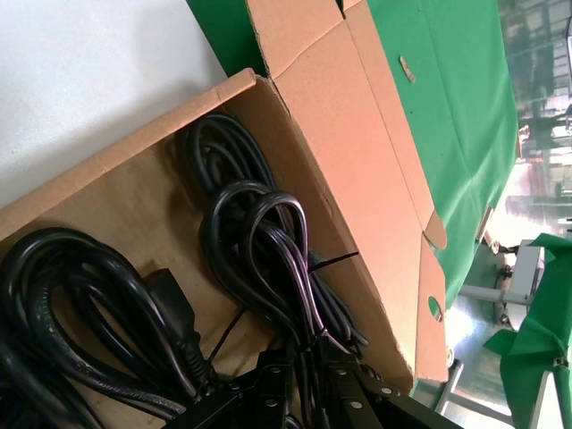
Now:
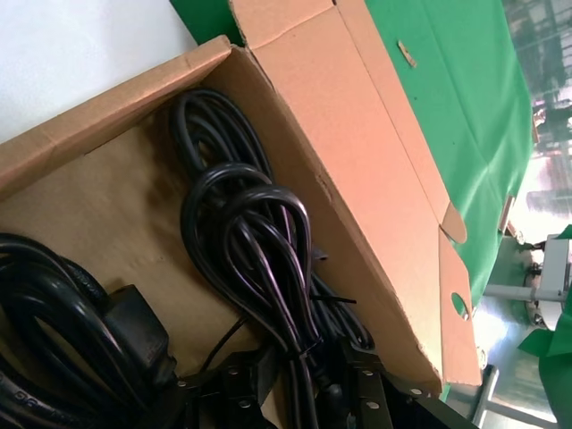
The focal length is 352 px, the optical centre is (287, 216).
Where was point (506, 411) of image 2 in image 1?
[466, 403]
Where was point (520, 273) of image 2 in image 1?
[493, 274]
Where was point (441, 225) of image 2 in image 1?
[424, 232]
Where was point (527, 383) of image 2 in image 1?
[488, 378]
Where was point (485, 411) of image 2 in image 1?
[447, 402]
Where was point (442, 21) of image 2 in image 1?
[443, 38]
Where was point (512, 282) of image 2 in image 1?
[484, 284]
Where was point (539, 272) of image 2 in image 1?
[510, 274]
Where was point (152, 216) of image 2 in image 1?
[169, 219]
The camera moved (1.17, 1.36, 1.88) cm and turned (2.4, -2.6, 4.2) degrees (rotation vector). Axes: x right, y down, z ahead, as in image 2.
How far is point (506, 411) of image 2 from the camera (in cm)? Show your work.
Same point in image 1: (466, 403)
Lens distortion: small
Corrected for the turn = (466, 403) rotated by (-2.4, 2.6, -4.2) degrees = (506, 412)
Parallax in y = 412 - 411 = 1 px, too small to triangulate
Estimated depth ~ 212.7 cm
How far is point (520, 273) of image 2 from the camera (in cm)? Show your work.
Same point in image 1: (493, 274)
Lens distortion: small
Corrected for the turn = (493, 274) rotated by (-2.4, 2.6, -4.2) degrees = (521, 275)
Parallax in y = 275 - 273 = 2 px, too small to triangulate
Estimated depth ~ 287.7 cm
